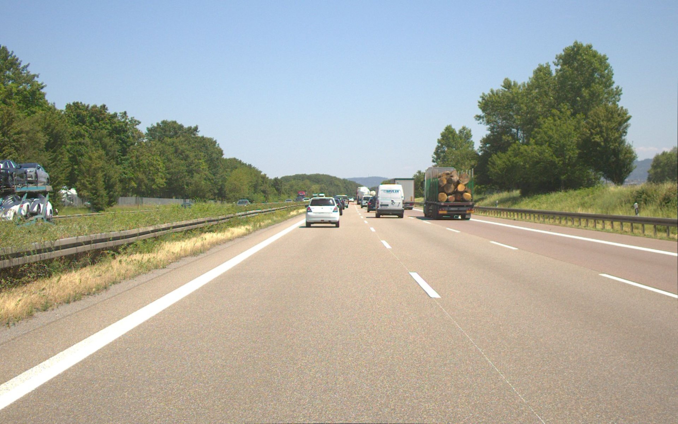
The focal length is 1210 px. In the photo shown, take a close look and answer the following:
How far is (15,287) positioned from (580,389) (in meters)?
10.7

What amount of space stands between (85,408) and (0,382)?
4.78ft

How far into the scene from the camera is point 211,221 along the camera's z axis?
4268 centimetres

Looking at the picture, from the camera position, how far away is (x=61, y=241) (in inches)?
804

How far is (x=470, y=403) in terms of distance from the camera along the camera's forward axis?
8.98 meters

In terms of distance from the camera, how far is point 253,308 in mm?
16387

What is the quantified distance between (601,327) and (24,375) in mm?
7044

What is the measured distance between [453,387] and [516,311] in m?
6.52

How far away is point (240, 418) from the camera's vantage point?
8.38 m

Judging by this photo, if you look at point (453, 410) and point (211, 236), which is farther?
point (211, 236)

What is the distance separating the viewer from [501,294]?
18951mm

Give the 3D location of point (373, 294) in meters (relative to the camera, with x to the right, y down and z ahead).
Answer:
(0.57, 1.33, 18.78)

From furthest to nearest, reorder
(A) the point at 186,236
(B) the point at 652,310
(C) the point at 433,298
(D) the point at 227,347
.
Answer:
(A) the point at 186,236, (C) the point at 433,298, (B) the point at 652,310, (D) the point at 227,347

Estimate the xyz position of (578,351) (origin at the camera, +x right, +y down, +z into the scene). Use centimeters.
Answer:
(238, 141, 1193)

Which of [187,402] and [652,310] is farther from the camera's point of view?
[652,310]

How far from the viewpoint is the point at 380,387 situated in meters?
9.69

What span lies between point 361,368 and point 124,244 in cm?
1634

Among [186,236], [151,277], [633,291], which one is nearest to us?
[633,291]

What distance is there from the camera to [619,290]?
19917 mm

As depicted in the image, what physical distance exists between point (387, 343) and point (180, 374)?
112 inches

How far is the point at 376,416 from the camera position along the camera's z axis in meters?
8.36

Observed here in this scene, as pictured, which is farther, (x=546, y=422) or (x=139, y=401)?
(x=139, y=401)

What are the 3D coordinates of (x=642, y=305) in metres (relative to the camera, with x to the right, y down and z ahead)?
(4.38, 1.39, 17.32)
